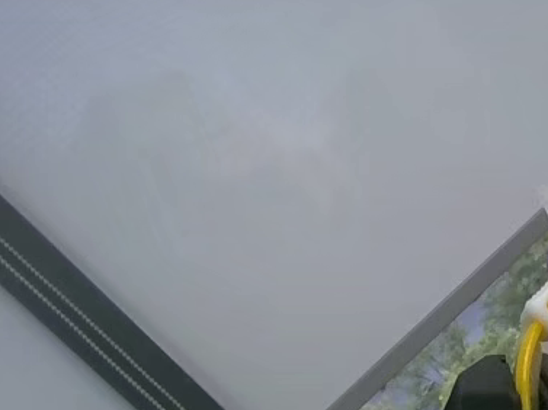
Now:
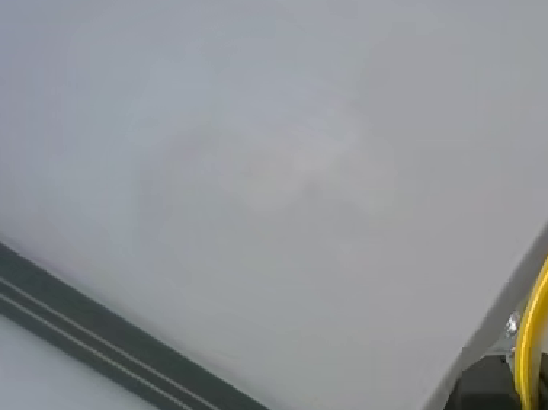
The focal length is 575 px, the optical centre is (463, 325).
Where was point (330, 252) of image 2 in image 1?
[284, 217]
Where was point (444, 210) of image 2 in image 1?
[405, 205]
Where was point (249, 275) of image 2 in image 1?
[195, 218]
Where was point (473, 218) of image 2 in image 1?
[431, 221]
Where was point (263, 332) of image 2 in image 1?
[196, 278]
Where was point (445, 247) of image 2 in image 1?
[398, 242]
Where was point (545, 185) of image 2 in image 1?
[506, 208]
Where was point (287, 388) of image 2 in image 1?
[205, 340]
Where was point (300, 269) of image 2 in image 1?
[249, 226]
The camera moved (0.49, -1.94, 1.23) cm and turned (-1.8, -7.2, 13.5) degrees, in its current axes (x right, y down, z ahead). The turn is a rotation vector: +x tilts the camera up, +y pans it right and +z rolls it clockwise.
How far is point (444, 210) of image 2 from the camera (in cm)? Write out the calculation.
Match in image 1: (405, 205)
Lens distortion: small
With the camera's turn undone = (405, 205) rotated by (1.8, 7.2, -13.5) degrees = (448, 196)
Parallax in y = 196 - 210 = -14 px
Pixels from centre = 196 - 325 = -129 px
Depth = (focal length * move down - pixels from centre * move ahead) / parallax = (575 * (-1.94) - (-129) * 1.23) / (-14) = (-1115.5 - (-158.67)) / (-14) = -956.83 / (-14) = 68.3 cm
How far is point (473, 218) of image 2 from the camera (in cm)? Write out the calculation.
Match in image 1: (431, 221)
Lens distortion: small
With the camera's turn undone = (431, 221) rotated by (1.8, 7.2, -13.5) degrees = (477, 204)
Parallax in y = 204 - 218 = -14 px
Pixels from centre = 204 - 325 = -121 px
Depth = (focal length * move down - pixels from centre * move ahead) / parallax = (575 * (-1.94) - (-121) * 1.23) / (-14) = (-1115.5 - (-148.83)) / (-14) = -966.67 / (-14) = 69.0 cm
